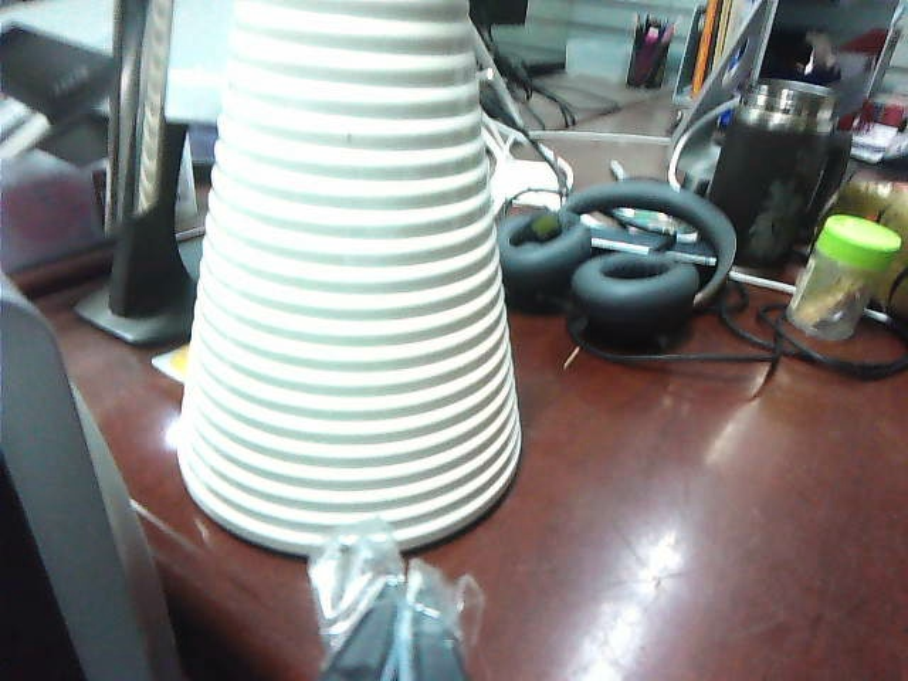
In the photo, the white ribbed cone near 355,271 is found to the left of the gripper.
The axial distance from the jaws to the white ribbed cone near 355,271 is fifteen centimetres.
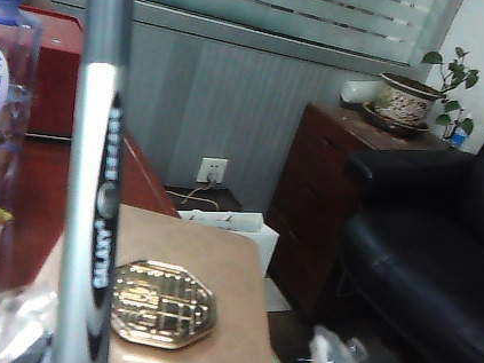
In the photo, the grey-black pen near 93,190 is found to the left of the gripper.
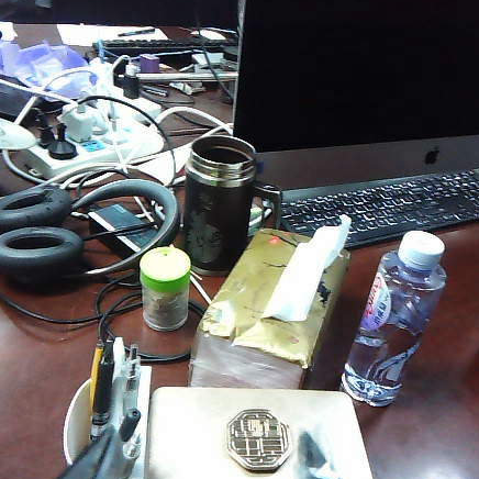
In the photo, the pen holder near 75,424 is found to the left of the gripper.
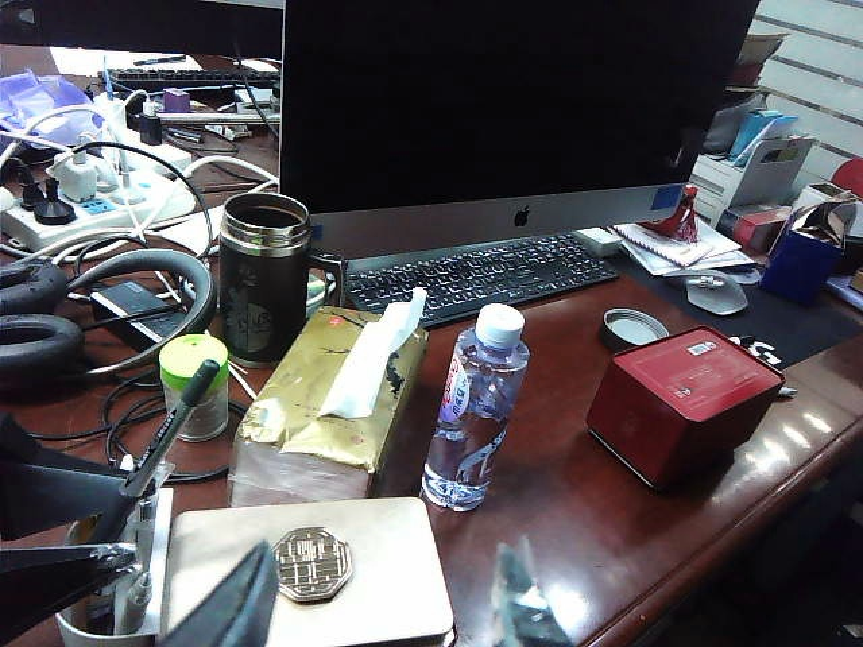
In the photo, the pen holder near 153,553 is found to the left of the gripper.
